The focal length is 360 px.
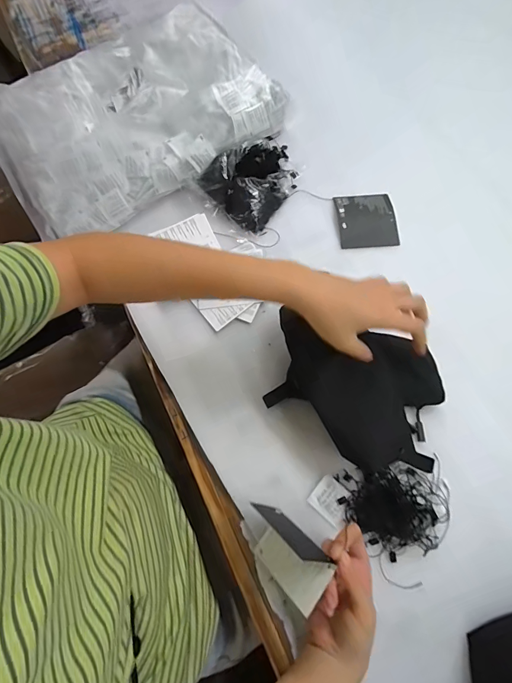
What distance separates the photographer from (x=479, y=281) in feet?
2.61

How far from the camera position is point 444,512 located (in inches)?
16.32

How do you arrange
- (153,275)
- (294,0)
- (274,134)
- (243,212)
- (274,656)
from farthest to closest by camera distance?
(294,0)
(274,134)
(243,212)
(274,656)
(153,275)

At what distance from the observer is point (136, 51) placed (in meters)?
0.58

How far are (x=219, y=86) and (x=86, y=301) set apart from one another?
1.425 ft

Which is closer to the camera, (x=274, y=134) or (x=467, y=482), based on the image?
(x=274, y=134)

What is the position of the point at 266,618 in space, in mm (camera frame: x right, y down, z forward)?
(12, 290, 404)

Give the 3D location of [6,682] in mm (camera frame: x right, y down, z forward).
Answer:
(-138, 186, 213)

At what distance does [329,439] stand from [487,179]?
0.71 metres

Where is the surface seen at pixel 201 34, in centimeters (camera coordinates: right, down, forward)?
(-9.7, -55.2, 59.9)

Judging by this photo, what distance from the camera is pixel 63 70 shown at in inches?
22.53

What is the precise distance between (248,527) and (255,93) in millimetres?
621

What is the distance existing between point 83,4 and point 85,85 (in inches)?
15.88

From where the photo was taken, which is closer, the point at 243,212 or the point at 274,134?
the point at 243,212

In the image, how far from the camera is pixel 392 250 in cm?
84.7

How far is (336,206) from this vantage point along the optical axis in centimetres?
55.6

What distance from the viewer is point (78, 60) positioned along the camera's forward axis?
23.13 inches

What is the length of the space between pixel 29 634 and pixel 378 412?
0.39 metres

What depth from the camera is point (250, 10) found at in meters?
0.71

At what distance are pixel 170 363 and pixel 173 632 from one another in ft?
0.95

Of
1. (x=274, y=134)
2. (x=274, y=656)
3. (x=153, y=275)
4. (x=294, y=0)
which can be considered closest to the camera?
(x=153, y=275)

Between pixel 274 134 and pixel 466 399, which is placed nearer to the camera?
pixel 274 134

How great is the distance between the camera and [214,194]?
0.54 m
